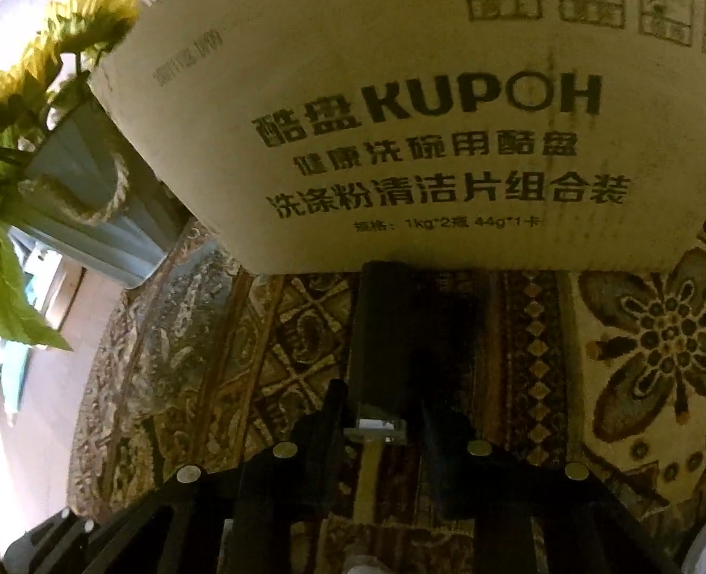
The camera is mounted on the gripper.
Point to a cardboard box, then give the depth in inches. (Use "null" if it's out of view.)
(427, 114), 3.0 inches
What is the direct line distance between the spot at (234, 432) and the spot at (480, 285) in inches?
5.5 inches
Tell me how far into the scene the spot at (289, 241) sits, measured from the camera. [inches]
5.8 inches
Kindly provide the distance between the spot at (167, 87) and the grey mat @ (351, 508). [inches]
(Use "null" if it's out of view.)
null
